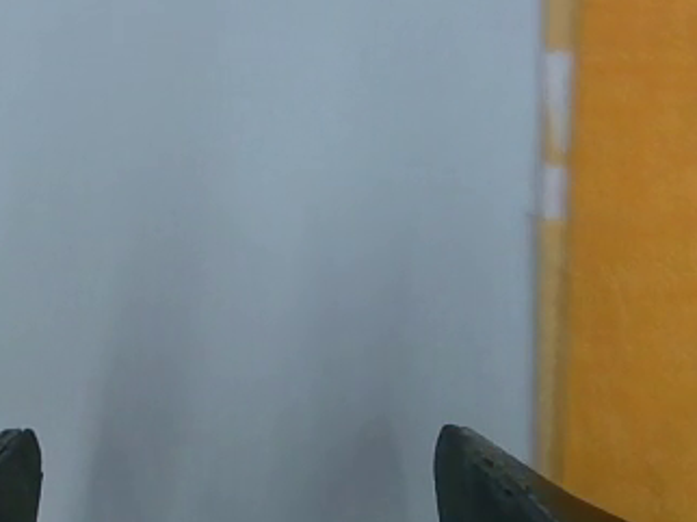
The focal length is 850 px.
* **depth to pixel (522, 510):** 10.5 centimetres
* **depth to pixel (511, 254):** 18.7 centimetres
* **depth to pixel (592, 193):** 18.9 centimetres
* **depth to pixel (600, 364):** 17.6 centimetres
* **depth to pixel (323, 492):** 17.4 centimetres
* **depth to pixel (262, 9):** 21.7 centimetres
